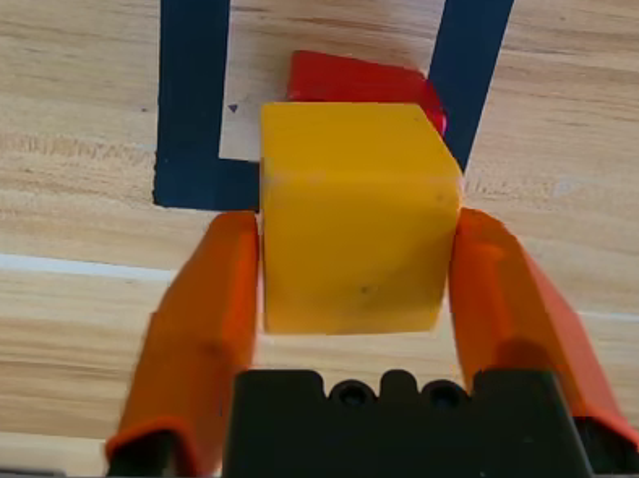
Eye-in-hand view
distance camera to the yellow cube at (351, 217) ... 5in
measured depth of the red cube at (359, 83) ... 7in
the spot at pixel (320, 245) behind the spot at pixel (158, 349) (depth) ... 1in
farther item, the spot at pixel (477, 102) vs the spot at pixel (162, 475) ... The spot at pixel (477, 102)
d_depth(the spot at pixel (99, 78), the spot at pixel (385, 289)) ... 2in
the spot at pixel (166, 132) camera depth ... 8in
